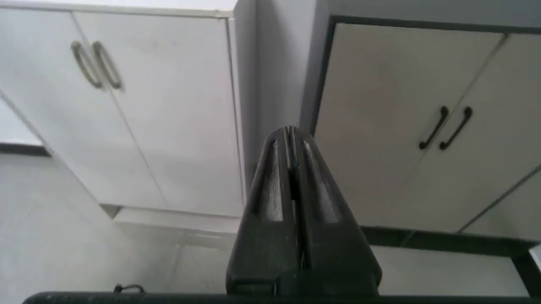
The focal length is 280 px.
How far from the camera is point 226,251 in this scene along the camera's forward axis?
95.3 cm

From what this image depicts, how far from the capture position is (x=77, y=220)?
1.020 meters

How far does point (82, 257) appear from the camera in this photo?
955mm

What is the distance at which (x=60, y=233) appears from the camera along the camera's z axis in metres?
0.995

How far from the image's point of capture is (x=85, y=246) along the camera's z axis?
97.3cm

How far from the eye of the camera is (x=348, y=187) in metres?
0.839

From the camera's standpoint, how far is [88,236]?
0.990 metres

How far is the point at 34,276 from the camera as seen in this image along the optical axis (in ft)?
3.025

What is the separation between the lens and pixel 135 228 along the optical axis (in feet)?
3.299
